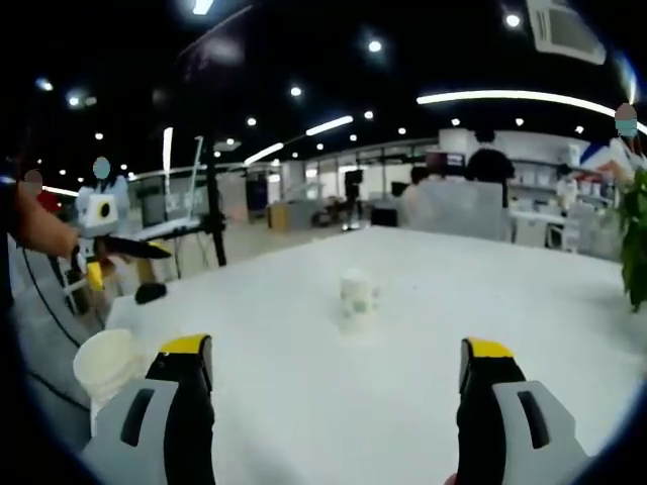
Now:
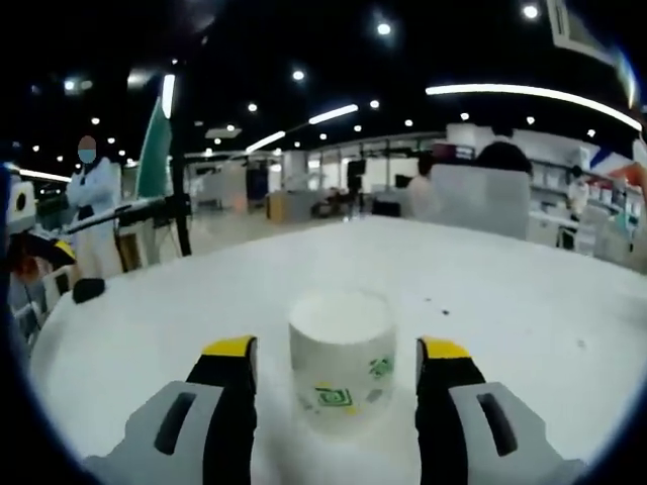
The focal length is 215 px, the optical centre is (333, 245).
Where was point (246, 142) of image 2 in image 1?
[244, 155]
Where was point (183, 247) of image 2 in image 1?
[220, 258]
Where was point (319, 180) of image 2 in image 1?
[318, 189]
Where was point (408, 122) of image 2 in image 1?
[402, 130]
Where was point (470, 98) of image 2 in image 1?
[460, 105]
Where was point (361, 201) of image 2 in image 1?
[359, 209]
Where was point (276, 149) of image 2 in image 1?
[274, 159]
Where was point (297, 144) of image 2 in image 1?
[295, 155]
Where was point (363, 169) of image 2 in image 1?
[360, 178]
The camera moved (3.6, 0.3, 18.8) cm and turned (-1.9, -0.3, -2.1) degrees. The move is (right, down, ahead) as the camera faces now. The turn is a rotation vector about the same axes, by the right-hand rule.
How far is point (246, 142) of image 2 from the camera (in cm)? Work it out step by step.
Same point in image 1: (244, 155)
Lens distortion: too large to triangulate
Depth ≈ 504.3 cm
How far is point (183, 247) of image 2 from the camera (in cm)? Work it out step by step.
Same point in image 1: (220, 258)
Lens distortion: too large to triangulate
Depth ≈ 53.3 cm
